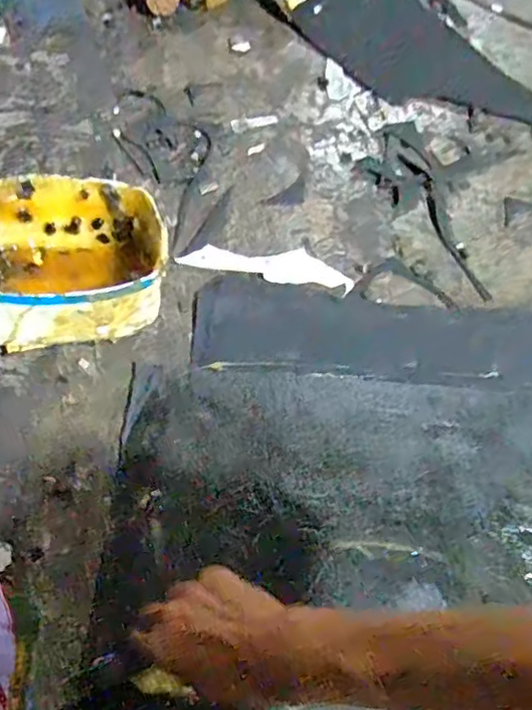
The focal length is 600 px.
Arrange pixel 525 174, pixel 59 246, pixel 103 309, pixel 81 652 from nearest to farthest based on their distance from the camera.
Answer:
pixel 81 652 → pixel 103 309 → pixel 59 246 → pixel 525 174

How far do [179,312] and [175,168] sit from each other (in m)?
0.187

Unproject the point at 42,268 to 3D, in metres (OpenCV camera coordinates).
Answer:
(-0.233, -0.088, 0.622)

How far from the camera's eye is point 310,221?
71.1 centimetres

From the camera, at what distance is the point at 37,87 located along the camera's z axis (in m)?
0.743

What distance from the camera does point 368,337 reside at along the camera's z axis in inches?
25.13

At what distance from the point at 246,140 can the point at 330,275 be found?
0.664ft

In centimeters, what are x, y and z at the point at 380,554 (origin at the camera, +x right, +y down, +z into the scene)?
(9.7, 17.4, 52.2)

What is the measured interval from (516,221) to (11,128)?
571 millimetres

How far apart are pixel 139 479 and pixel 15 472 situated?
4.55 inches

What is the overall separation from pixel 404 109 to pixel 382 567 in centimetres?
54.3

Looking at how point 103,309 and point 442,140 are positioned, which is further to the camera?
point 442,140

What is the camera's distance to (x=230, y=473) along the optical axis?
0.548 metres

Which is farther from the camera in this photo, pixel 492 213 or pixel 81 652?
pixel 492 213

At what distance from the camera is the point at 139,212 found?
58.0cm

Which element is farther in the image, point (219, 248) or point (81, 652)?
point (219, 248)

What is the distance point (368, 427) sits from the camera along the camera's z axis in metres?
0.584

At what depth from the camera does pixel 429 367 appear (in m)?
0.625

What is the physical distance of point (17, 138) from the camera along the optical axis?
27.54 inches

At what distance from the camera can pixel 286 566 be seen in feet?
1.671

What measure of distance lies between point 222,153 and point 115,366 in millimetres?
294

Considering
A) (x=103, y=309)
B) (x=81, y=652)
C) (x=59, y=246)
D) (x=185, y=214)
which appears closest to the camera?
(x=81, y=652)

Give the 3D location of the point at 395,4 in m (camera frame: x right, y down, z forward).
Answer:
(0.148, -0.420, 0.863)
